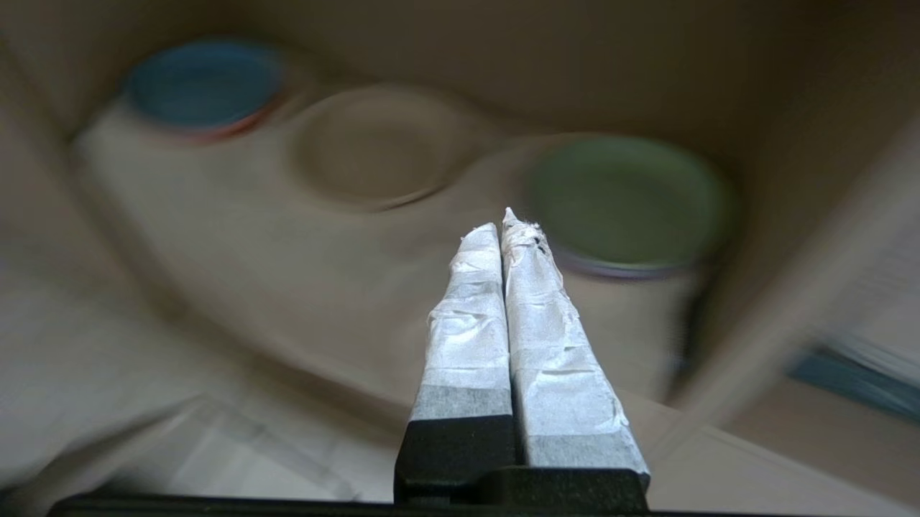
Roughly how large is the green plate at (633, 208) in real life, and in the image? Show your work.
Physical size ≈ 18.6 cm
Edges: (524, 201), (730, 215)
Size in pixels = √((730 - 524)² + (215 - 201)²) = 206 px
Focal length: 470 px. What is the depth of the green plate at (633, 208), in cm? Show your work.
Distance = focal length · physical size / size in pixels = 470 · 18.6 / 206 = 42.4 cm
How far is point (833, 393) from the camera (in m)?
0.428
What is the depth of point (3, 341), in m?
0.908
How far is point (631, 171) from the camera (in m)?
0.480
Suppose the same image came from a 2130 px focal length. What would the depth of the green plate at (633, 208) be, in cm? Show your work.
Distance = focal length · physical size / size in pixels = 2130 · 18.6 / 206 = 192.3 cm
